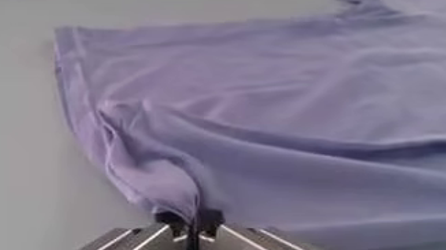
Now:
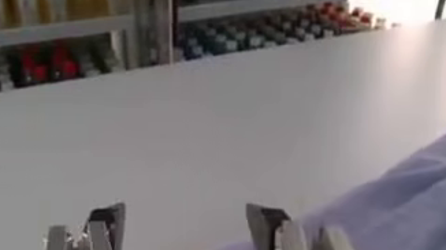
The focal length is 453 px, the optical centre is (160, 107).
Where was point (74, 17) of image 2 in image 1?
out of view
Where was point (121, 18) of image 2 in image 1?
out of view
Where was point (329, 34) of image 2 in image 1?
out of view
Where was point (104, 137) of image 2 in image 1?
[127, 22]
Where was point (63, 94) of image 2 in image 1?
out of view
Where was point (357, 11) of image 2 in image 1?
out of view
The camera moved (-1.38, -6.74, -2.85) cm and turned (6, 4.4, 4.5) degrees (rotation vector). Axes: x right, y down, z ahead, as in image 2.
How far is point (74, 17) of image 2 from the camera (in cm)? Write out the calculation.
Same point in image 1: out of view, so can't triangulate
Estimated depth: about 112.5 cm
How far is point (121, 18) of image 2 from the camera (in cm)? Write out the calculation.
Same point in image 1: out of view, so can't triangulate
Estimated depth: about 113.1 cm
